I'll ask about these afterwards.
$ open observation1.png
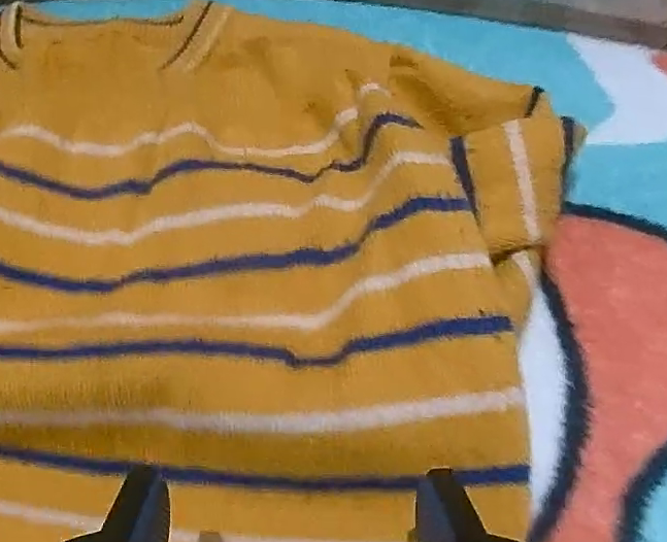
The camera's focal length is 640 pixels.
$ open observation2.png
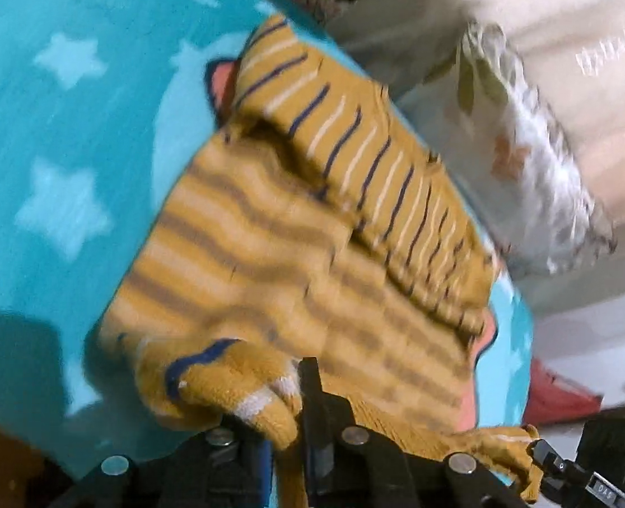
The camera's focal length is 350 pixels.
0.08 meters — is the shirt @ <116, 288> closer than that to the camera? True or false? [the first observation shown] False.
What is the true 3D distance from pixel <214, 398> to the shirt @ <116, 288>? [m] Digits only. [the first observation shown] 0.055
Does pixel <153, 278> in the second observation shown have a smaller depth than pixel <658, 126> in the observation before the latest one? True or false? True.
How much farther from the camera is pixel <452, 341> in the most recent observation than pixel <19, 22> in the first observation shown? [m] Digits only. 0.066
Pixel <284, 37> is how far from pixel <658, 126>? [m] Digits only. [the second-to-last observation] 0.181
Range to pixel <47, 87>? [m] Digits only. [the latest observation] 0.154
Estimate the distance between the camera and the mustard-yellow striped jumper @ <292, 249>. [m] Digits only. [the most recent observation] 0.237
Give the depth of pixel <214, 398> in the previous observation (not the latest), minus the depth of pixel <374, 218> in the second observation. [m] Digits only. -0.133
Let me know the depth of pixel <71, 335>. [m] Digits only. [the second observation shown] 0.141
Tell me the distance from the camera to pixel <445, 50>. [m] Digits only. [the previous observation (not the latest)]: 0.299
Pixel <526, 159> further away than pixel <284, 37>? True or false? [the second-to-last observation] False.
